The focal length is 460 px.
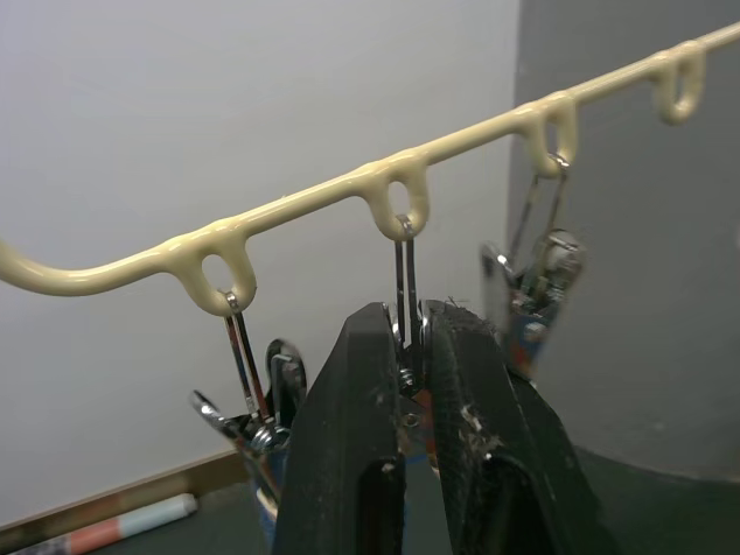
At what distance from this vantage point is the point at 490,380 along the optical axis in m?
0.070

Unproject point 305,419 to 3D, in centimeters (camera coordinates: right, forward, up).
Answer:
(-1.0, 6.9, -2.1)

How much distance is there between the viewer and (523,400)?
0.071 metres

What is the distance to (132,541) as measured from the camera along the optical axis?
90.6 cm

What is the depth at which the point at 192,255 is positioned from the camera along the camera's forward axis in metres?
0.098

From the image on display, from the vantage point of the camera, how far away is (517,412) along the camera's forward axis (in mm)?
65

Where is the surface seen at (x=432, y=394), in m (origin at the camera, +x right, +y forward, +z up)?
(0.011, 0.083, -0.021)

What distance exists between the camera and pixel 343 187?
10.6 centimetres

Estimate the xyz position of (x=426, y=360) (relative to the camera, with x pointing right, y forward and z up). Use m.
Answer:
(0.011, 0.094, -0.017)

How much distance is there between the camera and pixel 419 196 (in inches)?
4.39

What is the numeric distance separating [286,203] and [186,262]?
2.6cm

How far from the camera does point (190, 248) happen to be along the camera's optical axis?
0.098m

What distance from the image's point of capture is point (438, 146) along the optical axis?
113 millimetres
